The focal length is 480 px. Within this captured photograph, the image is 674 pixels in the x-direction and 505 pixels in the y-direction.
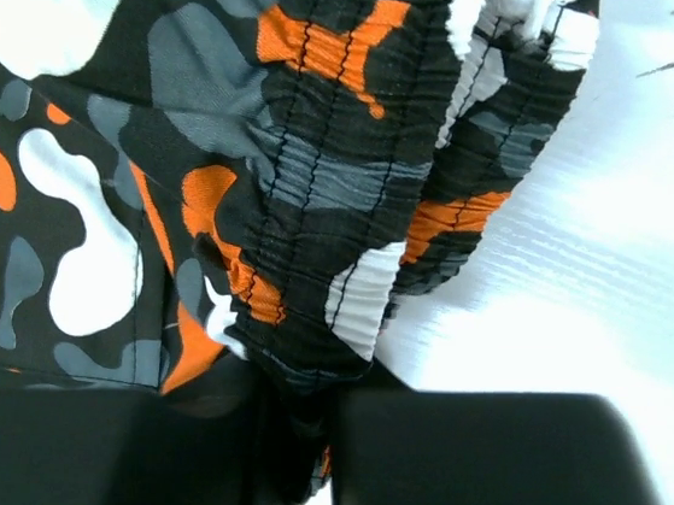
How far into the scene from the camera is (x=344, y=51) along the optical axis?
71 mm

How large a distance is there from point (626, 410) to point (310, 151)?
0.138m

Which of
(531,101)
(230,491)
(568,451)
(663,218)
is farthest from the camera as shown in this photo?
(663,218)

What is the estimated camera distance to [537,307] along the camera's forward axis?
0.144 metres

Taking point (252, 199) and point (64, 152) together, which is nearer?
point (252, 199)

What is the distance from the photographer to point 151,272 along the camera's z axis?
13.9 centimetres

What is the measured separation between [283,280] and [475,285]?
0.274 feet

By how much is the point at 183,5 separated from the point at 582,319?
0.444 feet

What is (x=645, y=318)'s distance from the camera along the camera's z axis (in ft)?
0.456

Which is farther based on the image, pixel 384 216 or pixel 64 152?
pixel 64 152

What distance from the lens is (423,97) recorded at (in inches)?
2.83

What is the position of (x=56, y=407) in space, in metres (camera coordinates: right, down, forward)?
(-0.020, 0.011, 0.033)

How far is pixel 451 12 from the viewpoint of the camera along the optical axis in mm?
68

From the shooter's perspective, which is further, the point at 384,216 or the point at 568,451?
the point at 384,216

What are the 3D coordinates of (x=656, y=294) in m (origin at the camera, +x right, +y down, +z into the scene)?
(0.092, 0.012, 0.136)

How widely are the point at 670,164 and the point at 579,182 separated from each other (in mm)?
22

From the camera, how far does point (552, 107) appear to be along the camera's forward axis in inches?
3.47

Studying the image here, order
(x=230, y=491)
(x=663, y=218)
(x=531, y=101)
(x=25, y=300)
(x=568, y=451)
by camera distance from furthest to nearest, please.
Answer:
(x=25, y=300) → (x=663, y=218) → (x=531, y=101) → (x=230, y=491) → (x=568, y=451)

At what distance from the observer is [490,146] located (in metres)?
0.092

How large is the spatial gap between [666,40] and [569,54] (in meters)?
0.054

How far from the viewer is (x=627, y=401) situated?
148 millimetres

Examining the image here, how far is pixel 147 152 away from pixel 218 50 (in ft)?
0.091

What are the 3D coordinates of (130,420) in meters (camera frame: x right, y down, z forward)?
(-0.017, 0.014, 0.038)
